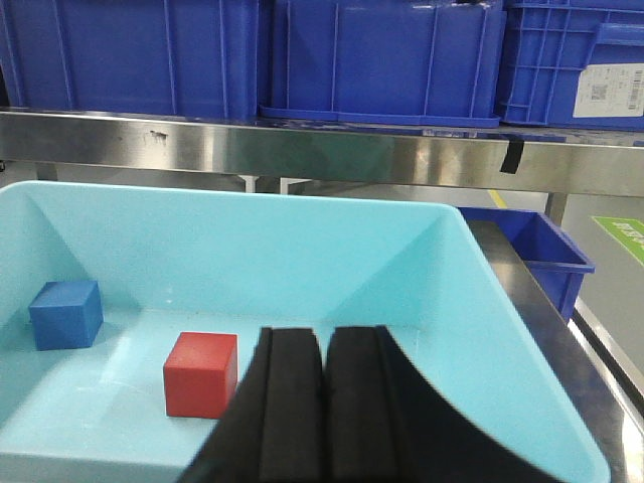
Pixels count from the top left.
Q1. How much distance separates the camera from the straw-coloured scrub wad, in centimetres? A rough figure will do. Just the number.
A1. no straw-coloured scrub wad in view

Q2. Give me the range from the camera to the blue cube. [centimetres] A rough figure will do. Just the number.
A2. 33

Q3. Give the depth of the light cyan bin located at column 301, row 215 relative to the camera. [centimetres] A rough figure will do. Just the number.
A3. 36

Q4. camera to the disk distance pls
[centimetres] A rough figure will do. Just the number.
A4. not found

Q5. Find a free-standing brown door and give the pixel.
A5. no free-standing brown door in view

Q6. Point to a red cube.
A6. column 201, row 374

